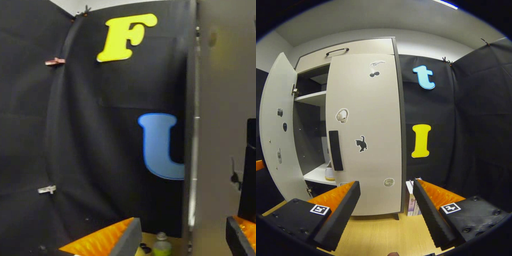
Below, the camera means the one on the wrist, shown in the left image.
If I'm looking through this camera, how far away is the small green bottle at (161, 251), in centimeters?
47.2 centimeters.
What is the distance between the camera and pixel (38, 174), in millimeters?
797 millimeters.
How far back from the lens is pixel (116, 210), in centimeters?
84.0 centimeters.
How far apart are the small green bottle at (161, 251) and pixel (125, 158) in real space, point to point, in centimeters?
46.9 centimeters.
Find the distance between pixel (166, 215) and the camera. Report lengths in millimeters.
762 millimeters.
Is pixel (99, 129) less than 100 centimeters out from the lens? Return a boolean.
True
